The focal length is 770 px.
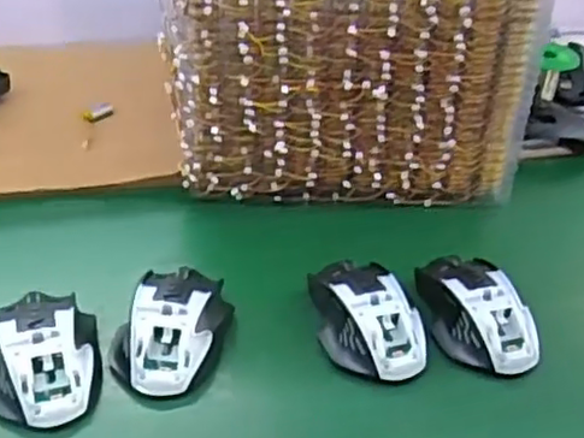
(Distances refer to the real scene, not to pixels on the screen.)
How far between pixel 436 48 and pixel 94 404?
0.39 m

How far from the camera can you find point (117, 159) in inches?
29.96

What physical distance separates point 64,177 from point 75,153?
0.113 ft

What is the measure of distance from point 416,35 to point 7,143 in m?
0.42

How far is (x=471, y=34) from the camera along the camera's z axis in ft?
2.09

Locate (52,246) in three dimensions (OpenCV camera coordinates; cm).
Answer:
(-19.8, 2.2, 63.6)

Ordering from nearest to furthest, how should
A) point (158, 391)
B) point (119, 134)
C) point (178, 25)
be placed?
point (158, 391)
point (178, 25)
point (119, 134)

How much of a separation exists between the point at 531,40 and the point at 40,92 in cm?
49.7

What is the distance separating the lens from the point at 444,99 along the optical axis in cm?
67.0

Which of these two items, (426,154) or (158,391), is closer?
(158,391)

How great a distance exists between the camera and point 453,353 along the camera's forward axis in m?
0.57

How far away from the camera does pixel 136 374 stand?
0.52 m

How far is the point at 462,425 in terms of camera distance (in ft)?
1.71

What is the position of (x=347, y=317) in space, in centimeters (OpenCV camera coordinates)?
(4.0, 7.0, 55.3)

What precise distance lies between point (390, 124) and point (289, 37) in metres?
0.12

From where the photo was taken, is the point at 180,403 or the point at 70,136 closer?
the point at 180,403

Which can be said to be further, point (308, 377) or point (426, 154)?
point (426, 154)

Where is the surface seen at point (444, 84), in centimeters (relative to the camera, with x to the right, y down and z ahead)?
(13.1, -11.5, 66.3)

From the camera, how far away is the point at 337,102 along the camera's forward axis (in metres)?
0.67

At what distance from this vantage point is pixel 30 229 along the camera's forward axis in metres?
0.65

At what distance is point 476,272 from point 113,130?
1.297 ft

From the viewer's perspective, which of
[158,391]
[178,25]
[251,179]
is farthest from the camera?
[251,179]

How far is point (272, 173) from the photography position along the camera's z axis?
0.70 metres
